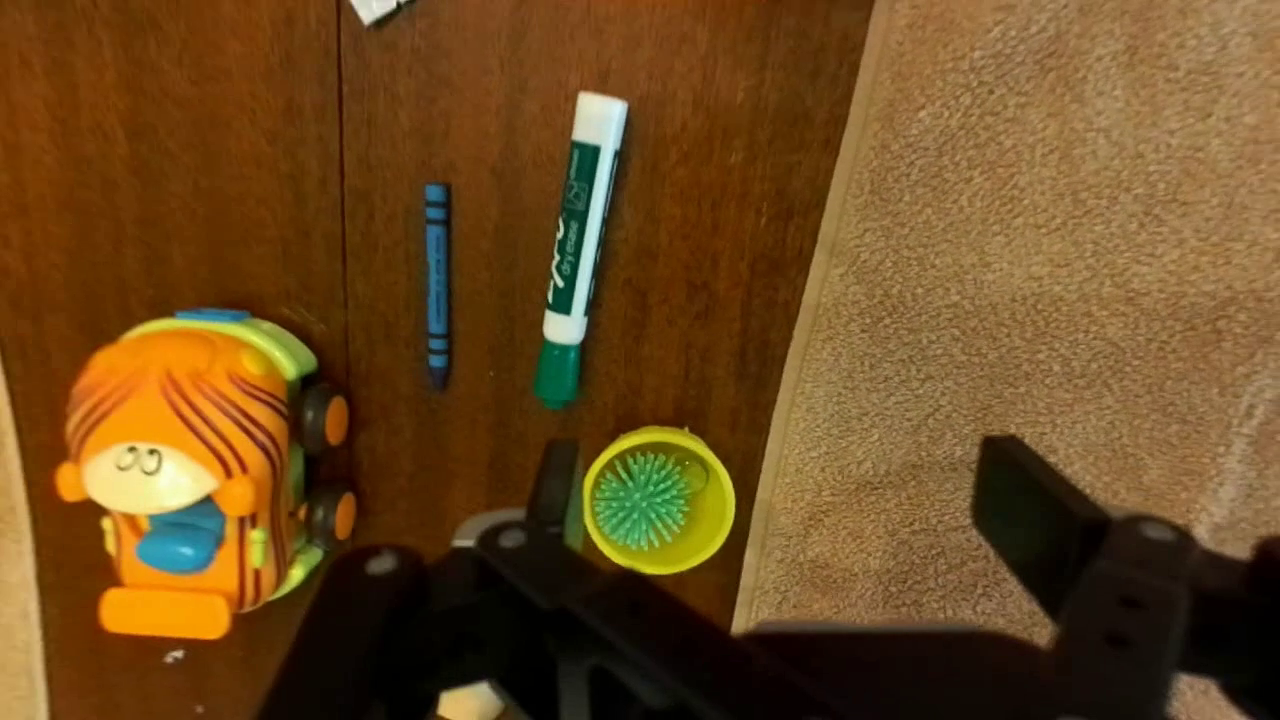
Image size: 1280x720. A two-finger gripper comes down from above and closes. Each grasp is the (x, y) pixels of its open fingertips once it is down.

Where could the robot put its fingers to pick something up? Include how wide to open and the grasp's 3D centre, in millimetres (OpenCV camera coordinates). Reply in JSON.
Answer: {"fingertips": [[529, 249], [626, 270]], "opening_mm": 39, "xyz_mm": [-26, -41, 290]}

